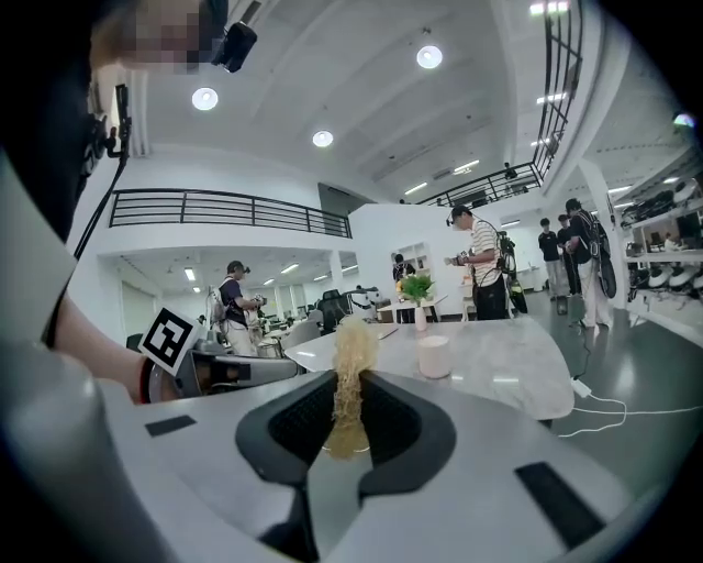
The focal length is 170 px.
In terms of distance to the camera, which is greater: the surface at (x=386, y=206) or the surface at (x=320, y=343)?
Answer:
The surface at (x=386, y=206).
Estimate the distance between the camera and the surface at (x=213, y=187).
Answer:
265 centimetres.
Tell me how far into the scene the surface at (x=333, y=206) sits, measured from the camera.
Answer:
496 centimetres.
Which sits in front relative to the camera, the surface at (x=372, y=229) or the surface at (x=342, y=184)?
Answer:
The surface at (x=372, y=229).
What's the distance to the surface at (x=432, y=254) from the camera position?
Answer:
349 centimetres.
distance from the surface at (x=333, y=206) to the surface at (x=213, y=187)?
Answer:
335 centimetres.
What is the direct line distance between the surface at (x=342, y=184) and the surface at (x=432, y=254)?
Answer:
384 centimetres.
